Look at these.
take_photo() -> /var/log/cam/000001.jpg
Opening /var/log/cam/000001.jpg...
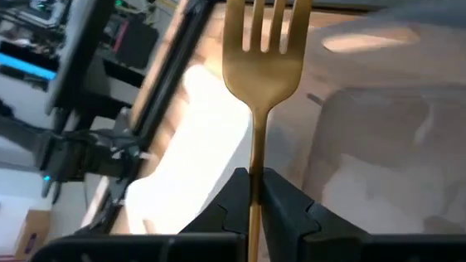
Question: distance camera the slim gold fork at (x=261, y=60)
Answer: 104 millimetres

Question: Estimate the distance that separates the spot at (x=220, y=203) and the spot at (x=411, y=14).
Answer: 235 millimetres

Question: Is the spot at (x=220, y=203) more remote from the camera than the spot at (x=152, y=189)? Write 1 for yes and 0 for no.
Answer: 0

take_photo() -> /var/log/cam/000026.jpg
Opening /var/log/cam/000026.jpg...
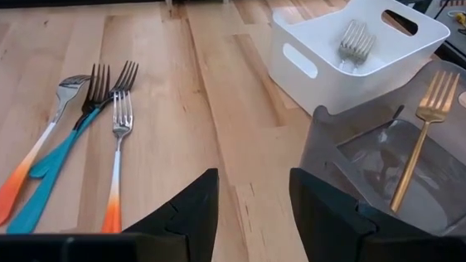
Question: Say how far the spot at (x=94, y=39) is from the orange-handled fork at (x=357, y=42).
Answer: 393 millimetres

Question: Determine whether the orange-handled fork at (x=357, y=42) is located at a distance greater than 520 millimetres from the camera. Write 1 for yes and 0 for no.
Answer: 0

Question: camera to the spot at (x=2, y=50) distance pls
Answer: 376 millimetres

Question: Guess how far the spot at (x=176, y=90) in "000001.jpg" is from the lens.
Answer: 507 millimetres

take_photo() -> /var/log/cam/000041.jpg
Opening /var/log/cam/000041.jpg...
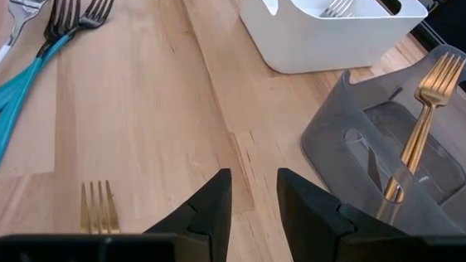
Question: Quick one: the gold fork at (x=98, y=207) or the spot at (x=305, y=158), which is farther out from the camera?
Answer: the spot at (x=305, y=158)

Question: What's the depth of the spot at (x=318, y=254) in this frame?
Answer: 70 millimetres

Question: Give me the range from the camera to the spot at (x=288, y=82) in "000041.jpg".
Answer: 313 millimetres

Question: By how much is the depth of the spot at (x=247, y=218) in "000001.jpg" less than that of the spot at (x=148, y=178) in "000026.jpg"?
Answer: 197 millimetres

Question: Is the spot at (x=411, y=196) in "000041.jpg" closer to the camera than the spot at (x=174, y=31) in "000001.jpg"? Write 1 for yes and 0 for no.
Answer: 1

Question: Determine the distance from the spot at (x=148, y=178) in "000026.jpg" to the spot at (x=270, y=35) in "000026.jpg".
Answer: 311 millimetres

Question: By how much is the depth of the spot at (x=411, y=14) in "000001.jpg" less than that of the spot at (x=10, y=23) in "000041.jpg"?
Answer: 37 millimetres

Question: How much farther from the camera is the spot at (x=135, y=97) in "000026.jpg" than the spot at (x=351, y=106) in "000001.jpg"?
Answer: 99 millimetres

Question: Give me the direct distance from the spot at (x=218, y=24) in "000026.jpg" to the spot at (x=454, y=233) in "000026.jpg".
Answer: 417 millimetres

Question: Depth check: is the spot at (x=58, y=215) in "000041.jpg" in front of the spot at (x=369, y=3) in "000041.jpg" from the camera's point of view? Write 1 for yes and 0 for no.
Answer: 1

